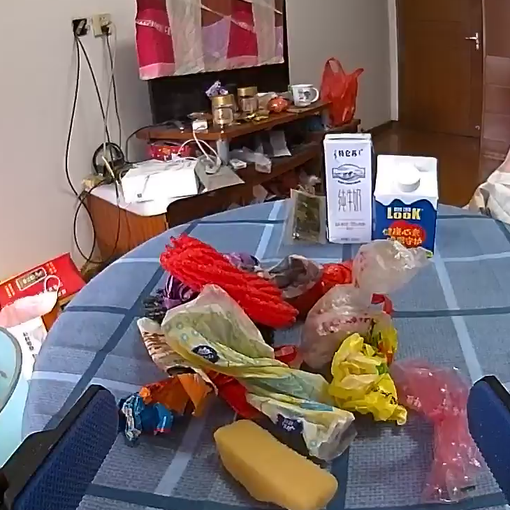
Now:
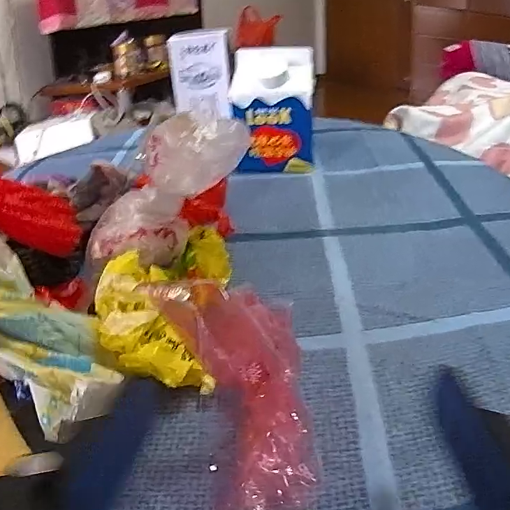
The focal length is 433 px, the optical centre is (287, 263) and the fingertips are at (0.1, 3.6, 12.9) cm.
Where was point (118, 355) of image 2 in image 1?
[344, 401]
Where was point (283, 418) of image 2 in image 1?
[462, 434]
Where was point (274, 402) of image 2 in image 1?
[455, 425]
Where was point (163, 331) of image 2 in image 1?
[378, 386]
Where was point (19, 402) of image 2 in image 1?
[288, 432]
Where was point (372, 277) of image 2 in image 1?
[488, 347]
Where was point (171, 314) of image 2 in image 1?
[385, 376]
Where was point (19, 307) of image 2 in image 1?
[282, 370]
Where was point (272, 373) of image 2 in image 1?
[452, 409]
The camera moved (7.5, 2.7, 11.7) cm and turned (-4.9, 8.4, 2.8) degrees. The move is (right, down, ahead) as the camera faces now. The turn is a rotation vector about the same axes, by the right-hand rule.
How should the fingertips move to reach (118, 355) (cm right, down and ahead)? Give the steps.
Match in image 1: (344, 401)
Lens distortion: too large to triangulate
Depth ≈ 17.7 cm
Right of the camera ≈ -7.4 cm
Down from the camera ≈ 4.0 cm
Offset = (right, down, depth) - fingertips = (-7.4, 4.0, 17.7) - (0.1, 3.6, 12.9) = (-7.5, 0.4, 4.8) cm
Would closing now pinch that exact spot? no
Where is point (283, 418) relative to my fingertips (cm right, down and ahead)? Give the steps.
Match in image 1: (462, 434)
Lens distortion: too large to triangulate
Depth ≈ 14.4 cm
Right of the camera ≈ -0.1 cm
Down from the camera ≈ 5.4 cm
Offset = (right, down, depth) - fingertips = (-0.1, 5.4, 14.4) - (0.1, 3.6, 12.9) = (-0.2, 1.8, 1.5) cm
Would closing now pinch that exact spot? no
